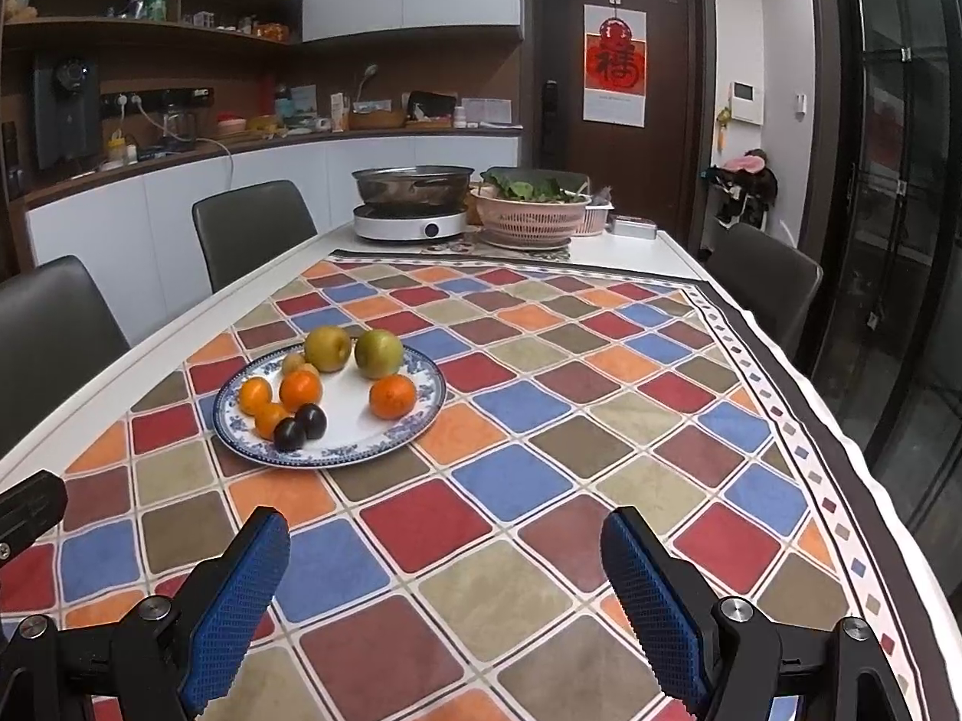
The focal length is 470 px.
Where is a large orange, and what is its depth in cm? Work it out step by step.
Location: (393, 394)
Edge pixels: (369, 403), (415, 391)
Apparent size = sqrt((415 - 369)**2 + (403 - 391)**2) = 48 px
Real size ~ 4.1 cm
Depth = focal length * real size / apparent size = 470 * 4.1 / 48 = 40.1 cm
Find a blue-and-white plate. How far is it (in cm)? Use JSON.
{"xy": [355, 435], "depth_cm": 39.1}
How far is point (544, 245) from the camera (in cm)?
89.9
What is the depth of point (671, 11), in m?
1.706
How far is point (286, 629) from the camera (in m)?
0.233
